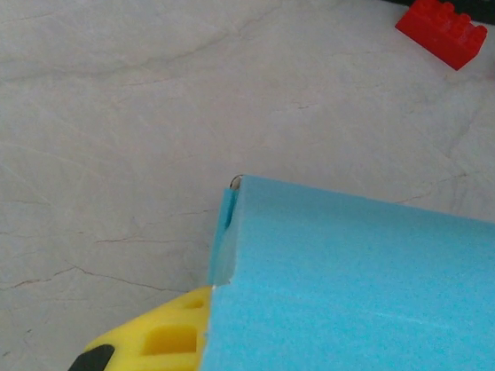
Could you tell me the width of the red brick? Reply in plain English. A gripper closing on the red brick needs an opening of about 3.7 cm.
